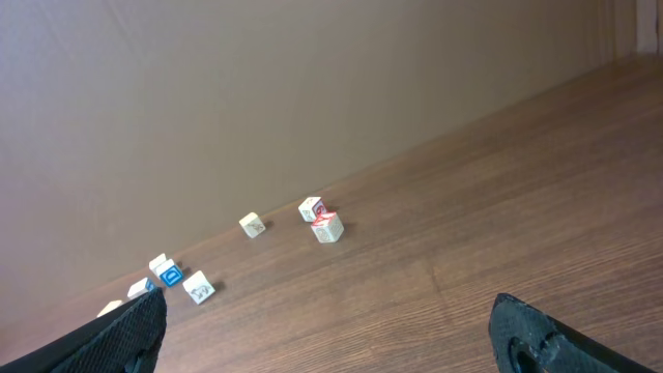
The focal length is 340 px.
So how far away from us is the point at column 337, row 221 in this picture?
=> Around 47.2 centimetres
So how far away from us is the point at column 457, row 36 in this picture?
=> Around 54.9 centimetres
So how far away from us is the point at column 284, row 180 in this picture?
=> Around 63.6 centimetres
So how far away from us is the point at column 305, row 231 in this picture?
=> Around 52.9 centimetres
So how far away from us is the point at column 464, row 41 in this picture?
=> Around 55.2 centimetres
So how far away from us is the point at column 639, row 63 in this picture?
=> Around 52.3 centimetres
